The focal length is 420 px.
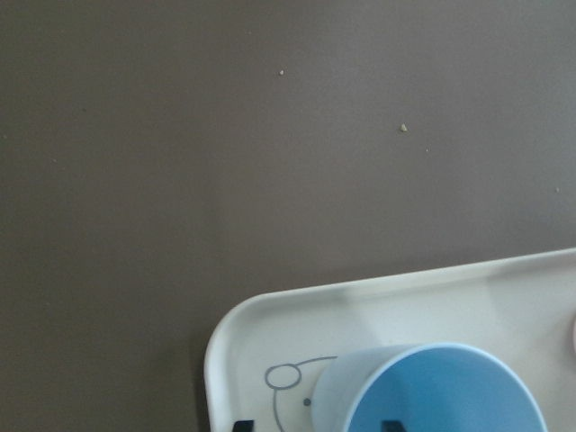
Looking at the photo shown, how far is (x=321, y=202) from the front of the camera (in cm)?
23.1

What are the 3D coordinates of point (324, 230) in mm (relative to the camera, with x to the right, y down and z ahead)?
(20, 7, 228)

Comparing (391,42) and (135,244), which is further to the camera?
(391,42)

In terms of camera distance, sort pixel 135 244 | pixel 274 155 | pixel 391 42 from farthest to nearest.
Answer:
pixel 391 42, pixel 274 155, pixel 135 244

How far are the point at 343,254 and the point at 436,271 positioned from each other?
52 mm

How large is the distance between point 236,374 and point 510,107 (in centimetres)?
22.9

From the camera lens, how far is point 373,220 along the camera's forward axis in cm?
23.4

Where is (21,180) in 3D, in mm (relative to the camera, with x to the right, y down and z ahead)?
(-134, -19, 209)

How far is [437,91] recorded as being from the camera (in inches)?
10.13

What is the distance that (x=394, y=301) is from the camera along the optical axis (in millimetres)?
224

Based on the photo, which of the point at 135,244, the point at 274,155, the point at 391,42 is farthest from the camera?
the point at 391,42

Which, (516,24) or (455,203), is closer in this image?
(455,203)

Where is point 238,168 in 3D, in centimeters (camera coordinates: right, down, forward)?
(-2.7, -2.7, 22.8)

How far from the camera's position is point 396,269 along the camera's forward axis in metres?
0.230

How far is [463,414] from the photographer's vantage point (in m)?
0.208

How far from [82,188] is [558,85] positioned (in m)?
0.297

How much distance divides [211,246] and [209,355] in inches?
2.12

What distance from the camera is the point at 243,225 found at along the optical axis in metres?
0.222

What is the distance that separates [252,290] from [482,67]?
0.201 m

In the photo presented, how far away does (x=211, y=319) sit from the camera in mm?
210

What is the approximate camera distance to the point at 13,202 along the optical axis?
0.206 m

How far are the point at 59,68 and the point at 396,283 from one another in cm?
21.4
